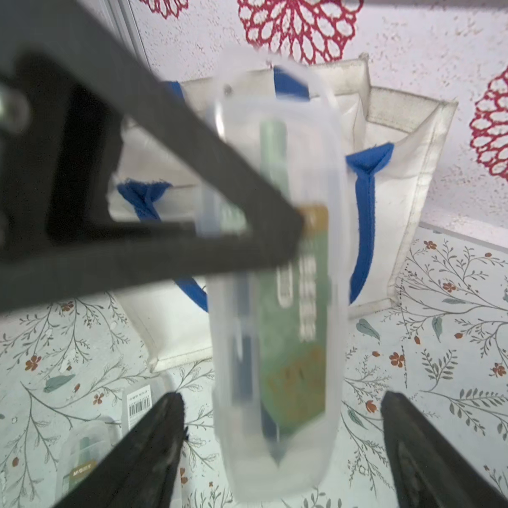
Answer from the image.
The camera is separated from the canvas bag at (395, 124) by 11 inches.
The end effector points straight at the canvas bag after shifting 4 inches right and 3 inches up.
